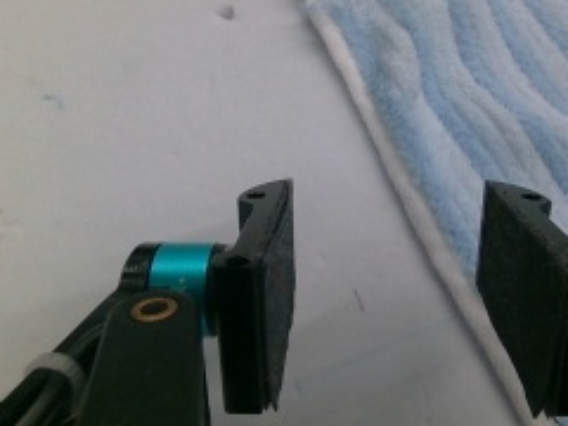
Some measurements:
**Question:** Please tell me the depth of the point at x=166, y=353 as seen from the camera. Report lengths in inches.
**Answer:** 2.5 inches.

**Question:** Depth to the point at x=375, y=339, please. Report lengths in inches.
**Answer:** 4.5 inches.

**Question:** distance from camera to the point at x=46, y=285, in inches?
**Answer:** 4.7 inches.

**Question:** Which has the larger depth value, the point at x=469, y=53 or the point at x=521, y=320?
**Answer:** The point at x=469, y=53.

**Question:** Estimate how far from the lens the point at x=368, y=417 is. Report lengths in inches.
**Answer:** 4.2 inches.

**Question:** the depth at the point at x=105, y=157, in inches?
**Answer:** 5.4 inches.

